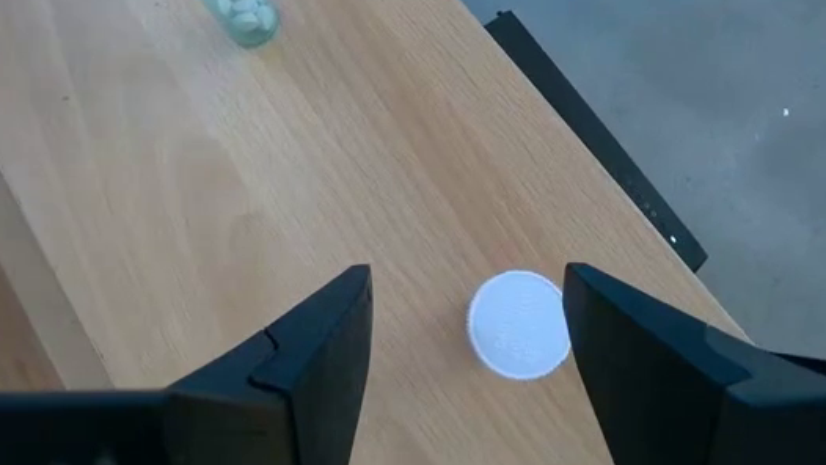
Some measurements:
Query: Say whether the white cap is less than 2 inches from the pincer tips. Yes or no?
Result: Yes.
